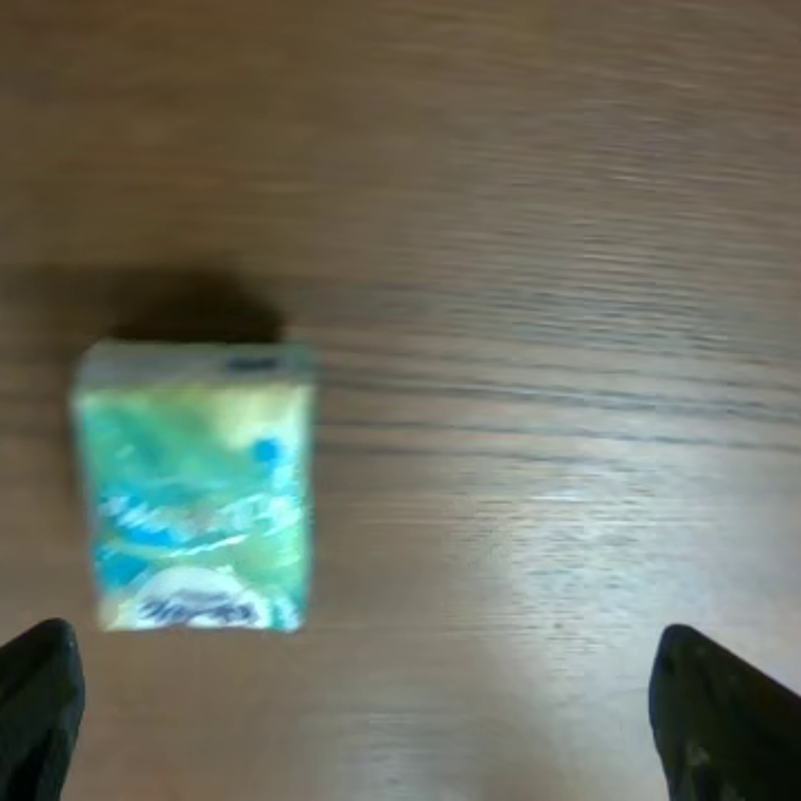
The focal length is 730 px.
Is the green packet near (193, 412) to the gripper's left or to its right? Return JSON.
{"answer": "left"}
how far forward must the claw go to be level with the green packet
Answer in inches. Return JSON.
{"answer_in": 2.7}
